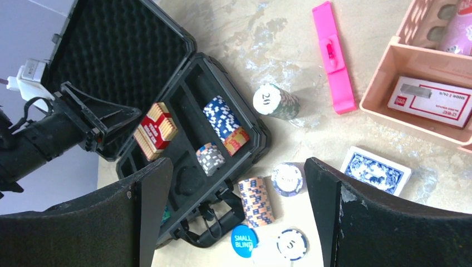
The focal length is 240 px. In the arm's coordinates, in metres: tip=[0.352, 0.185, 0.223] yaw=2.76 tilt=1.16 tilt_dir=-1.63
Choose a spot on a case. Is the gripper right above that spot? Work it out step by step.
Case: at (127, 58)
Going straight down, the gripper lands at: (335, 169)
Error right in the picture ≈ -0.339 m
Error up in the picture ≈ 0.214 m
Picture right, in the arm's axes = (cos(yaw), sin(yaw)) = (cos(2.76), sin(2.76)) = (-0.928, 0.372)
Picture up, in the arm's axes = (-sin(yaw), cos(yaw)) = (-0.372, -0.928)
Move = error right * picture right + error up * picture up = -0.339 * (-0.928, 0.372) + 0.214 * (-0.372, -0.928) = (0.235, -0.325) m
Goal = tip + move = (0.352, 0.185) + (0.235, -0.325) = (0.587, -0.140) m
Length of the move = sqrt(0.235^2 + (-0.325)^2) = 0.401 m
Lined up (within 0.02 m)? 0.401 >= 0.02, so no
